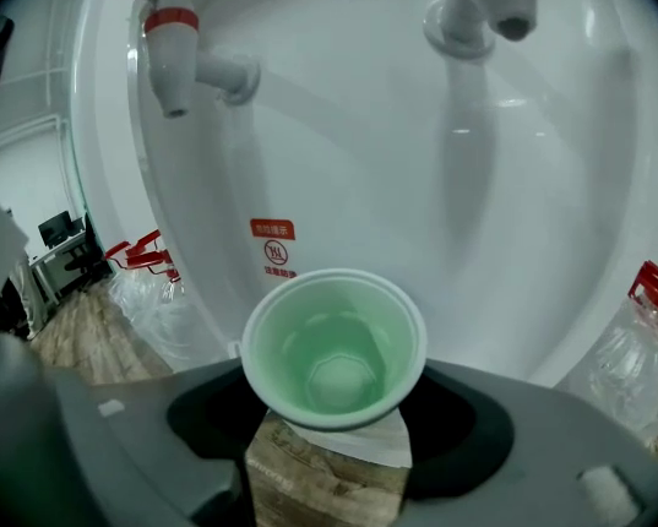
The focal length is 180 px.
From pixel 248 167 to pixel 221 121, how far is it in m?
0.037

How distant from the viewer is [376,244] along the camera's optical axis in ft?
0.302

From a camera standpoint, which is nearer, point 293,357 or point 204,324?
point 293,357

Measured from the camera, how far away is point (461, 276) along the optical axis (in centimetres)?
8.1

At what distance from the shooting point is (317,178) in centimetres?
8.8

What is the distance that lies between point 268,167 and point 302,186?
0.93 inches

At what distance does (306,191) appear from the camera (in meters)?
0.093

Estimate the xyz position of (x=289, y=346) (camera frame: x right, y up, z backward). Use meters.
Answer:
(-0.019, -0.040, -0.085)

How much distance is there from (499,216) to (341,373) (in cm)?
10.7

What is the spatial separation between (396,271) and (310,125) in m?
0.085

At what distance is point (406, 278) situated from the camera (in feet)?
0.308

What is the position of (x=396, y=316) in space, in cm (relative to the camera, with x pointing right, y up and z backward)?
(2.8, -2.3, -7.4)

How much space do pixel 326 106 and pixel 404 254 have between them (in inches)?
3.16

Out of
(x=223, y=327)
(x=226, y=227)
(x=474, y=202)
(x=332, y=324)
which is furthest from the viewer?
(x=223, y=327)

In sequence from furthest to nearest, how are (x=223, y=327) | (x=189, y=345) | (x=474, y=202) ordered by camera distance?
(x=189, y=345) → (x=223, y=327) → (x=474, y=202)

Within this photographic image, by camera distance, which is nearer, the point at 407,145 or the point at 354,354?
the point at 407,145

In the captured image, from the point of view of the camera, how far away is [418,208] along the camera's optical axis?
0.253ft

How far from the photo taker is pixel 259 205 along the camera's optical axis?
108mm

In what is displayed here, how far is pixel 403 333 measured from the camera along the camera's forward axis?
7.1cm

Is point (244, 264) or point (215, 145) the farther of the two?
point (244, 264)

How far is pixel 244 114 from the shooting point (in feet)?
0.271

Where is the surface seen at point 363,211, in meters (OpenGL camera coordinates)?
(0.017, 0.025, -0.087)

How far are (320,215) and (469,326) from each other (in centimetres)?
10.7
